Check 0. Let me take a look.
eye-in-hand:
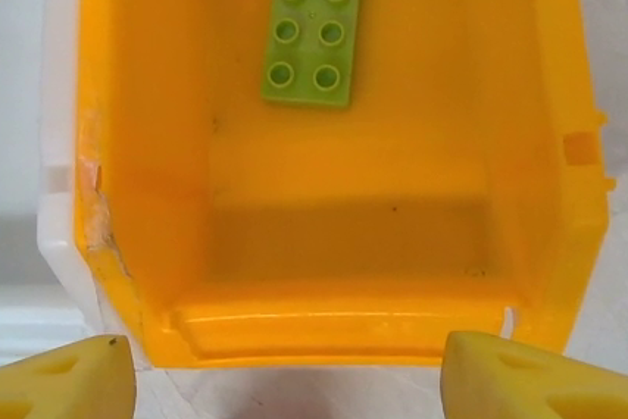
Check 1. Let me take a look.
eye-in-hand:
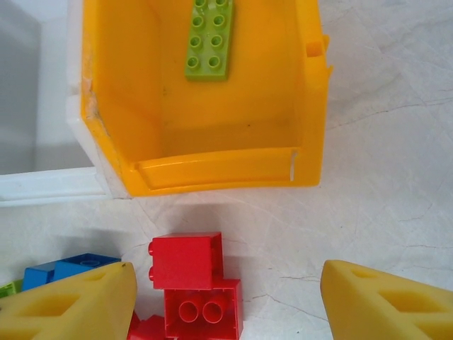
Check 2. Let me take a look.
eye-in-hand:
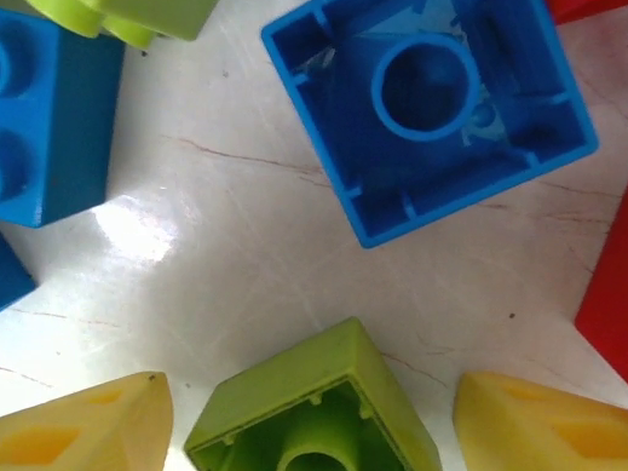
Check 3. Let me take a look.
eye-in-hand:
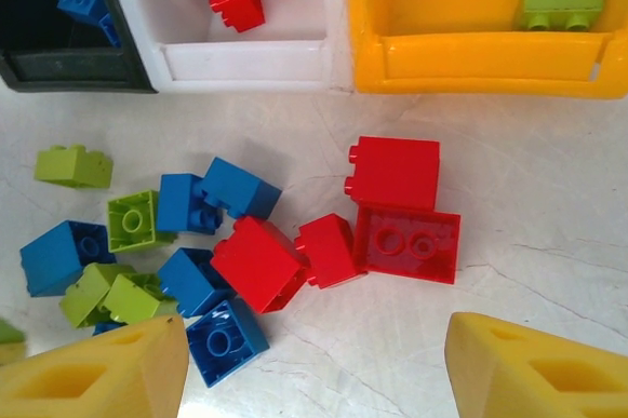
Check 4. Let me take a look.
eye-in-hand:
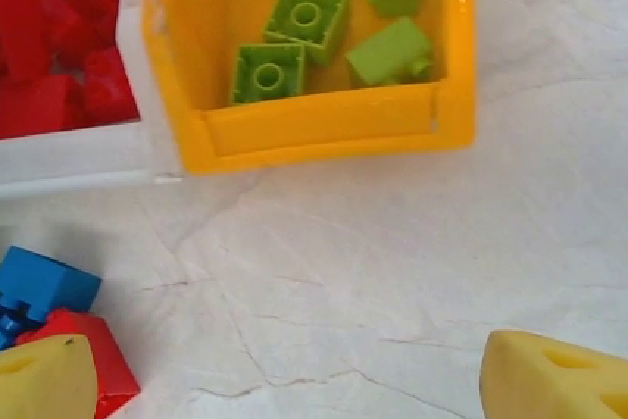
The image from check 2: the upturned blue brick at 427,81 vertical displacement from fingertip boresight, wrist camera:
up by 0.06 meters
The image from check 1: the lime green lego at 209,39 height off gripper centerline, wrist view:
up by 0.07 meters
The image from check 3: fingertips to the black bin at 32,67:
left by 0.18 meters, then up by 0.02 meters, then forward by 0.21 meters
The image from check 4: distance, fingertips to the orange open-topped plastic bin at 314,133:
0.14 meters
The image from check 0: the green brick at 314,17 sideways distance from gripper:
right by 0.01 meters
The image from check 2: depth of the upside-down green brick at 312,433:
0.08 meters
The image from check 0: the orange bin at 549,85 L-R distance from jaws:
right by 0.06 meters
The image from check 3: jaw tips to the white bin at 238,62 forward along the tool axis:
0.16 meters
